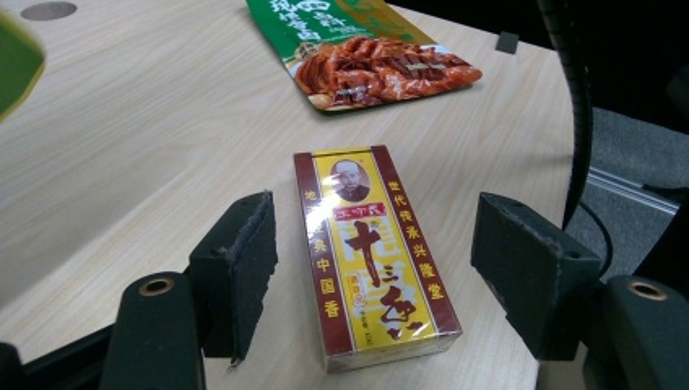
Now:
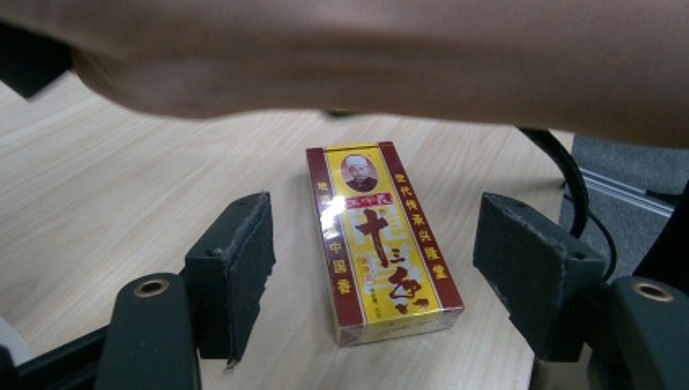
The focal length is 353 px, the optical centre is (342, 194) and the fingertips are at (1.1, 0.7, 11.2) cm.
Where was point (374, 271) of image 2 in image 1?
[365, 292]
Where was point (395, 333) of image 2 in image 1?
[388, 358]
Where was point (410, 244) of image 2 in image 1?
[403, 260]
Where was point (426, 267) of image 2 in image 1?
[421, 286]
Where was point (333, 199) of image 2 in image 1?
[322, 210]
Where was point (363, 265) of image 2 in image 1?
[353, 285]
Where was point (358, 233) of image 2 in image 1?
[348, 248]
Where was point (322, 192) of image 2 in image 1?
[310, 202]
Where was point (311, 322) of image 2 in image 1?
[297, 345]
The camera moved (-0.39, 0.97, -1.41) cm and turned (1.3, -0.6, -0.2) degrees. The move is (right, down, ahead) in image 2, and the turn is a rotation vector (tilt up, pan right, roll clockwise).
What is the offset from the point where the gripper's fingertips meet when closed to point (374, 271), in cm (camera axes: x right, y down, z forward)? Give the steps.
In image 1: (365, 292)
Lens distortion: small
Corrected for the turn = (365, 292) rotated by (-1.3, 0.6, 0.2) degrees = (369, 301)
Parallax in y = 301 - 271 = 30 px
Pixels from centre = 301 - 194 = 107 px
Depth = (focal length · move down - pixels from centre · move ahead) / parallax = (353 · 0.97 - 107 · (-1.41)) / 30 = (342.41 - (-150.87)) / 30 = 493.28 / 30 = 16.4 cm
Right of the camera = (x - centre x) · depth / focal length = (374 - 342) · 16.4 / 353 = 1.5 cm
Down from the camera = (y - centre y) · depth / focal length = (271 - 194) · 16.4 / 353 = 3.6 cm
Offset = (right, down, depth) - fingertips = (1.5, 3.6, 16.4) - (1.1, 0.7, 11.2) = (0.4, 2.9, 5.2) cm
Is that point where the fingertips would close? no
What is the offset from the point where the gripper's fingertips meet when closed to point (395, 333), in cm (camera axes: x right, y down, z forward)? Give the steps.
In image 1: (388, 358)
Lens distortion: small
Corrected for the turn = (388, 358) rotated by (-1.3, 0.6, 0.2) degrees = (392, 368)
Parallax in y = 368 - 333 = 35 px
Pixels from centre = 368 - 194 = 174 px
Depth = (focal length · move down - pixels from centre · move ahead) / parallax = (353 · 0.97 - 174 · (-1.41)) / 35 = (342.41 - (-245.34)) / 35 = 587.75 / 35 = 16.8 cm
Right of the camera = (x - centre x) · depth / focal length = (395 - 342) · 16.8 / 353 = 2.5 cm
Down from the camera = (y - centre y) · depth / focal length = (333 - 194) · 16.8 / 353 = 6.6 cm
Offset = (right, down, depth) - fingertips = (2.5, 6.6, 16.8) - (1.1, 0.7, 11.2) = (1.4, 5.9, 5.6) cm
Is that point where the fingertips would close? no
